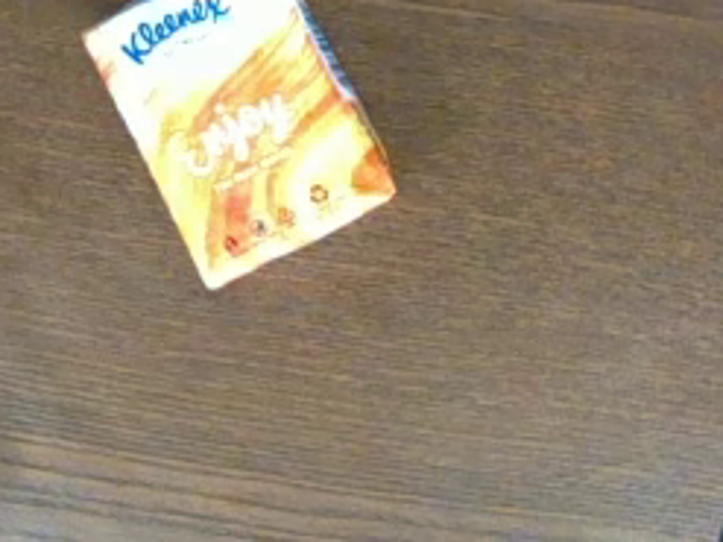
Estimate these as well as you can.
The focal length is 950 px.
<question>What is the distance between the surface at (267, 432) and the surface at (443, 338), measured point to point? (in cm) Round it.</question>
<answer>6 cm</answer>
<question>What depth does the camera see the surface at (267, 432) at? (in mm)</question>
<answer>271 mm</answer>
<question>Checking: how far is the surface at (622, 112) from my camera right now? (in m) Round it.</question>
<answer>0.25 m</answer>
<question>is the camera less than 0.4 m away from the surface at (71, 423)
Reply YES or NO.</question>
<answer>YES</answer>
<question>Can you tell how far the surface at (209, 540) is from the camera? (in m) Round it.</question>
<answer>0.28 m</answer>
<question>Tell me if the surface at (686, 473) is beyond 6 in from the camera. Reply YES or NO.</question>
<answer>YES</answer>
